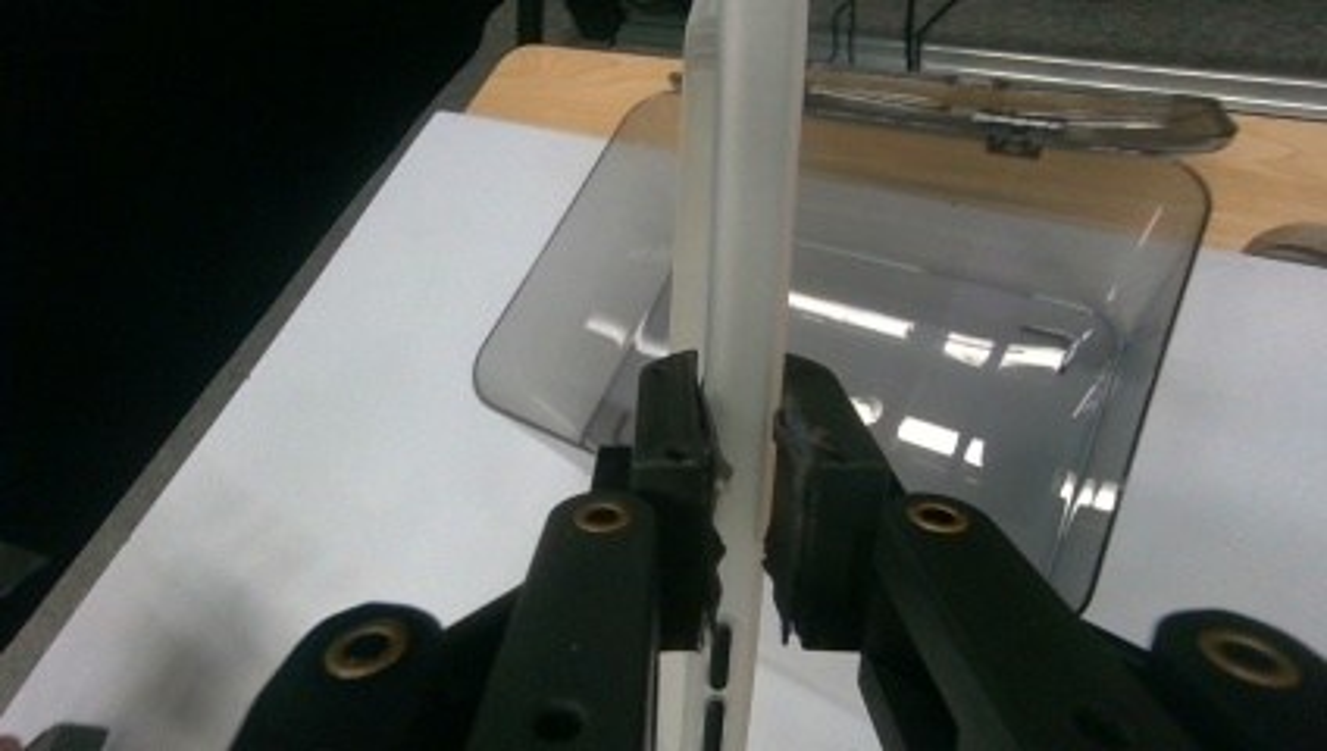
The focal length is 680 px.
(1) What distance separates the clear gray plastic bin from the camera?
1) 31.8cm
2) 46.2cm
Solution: 1
